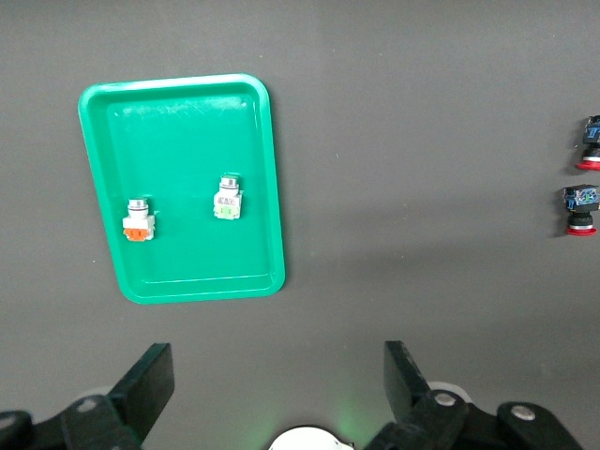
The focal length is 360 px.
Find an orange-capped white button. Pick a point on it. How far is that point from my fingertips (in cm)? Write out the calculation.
Where the fingertips would meet: at (280, 366), depth ≈ 16.4 cm
Orange-capped white button: at (139, 220), depth ≈ 54.5 cm
Ahead = object depth - fingertip depth = 54.5 - 16.4 = 38.1 cm
Right of the fingertips ≈ -23.6 cm
Down from the fingertips ≈ -7.5 cm
Straight-line distance = √(ahead² + right² + down²) = √(38.1² + (-23.6)² + (-7.5)²) = 45.4 cm
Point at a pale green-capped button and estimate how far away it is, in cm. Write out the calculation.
Location: (228, 199)
Opposite edges: (226, 218), (230, 174)
Size in pixels = √((230 - 226)² + (218 - 174)²) = 44 px
Real size ≈ 6.6 cm
Distance from the camera = focal length × real size / size in pixels = 360 × 6.6 / 44 = 54.0 cm
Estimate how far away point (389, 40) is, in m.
0.505
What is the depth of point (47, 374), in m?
0.651
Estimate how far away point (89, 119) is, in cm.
50.2
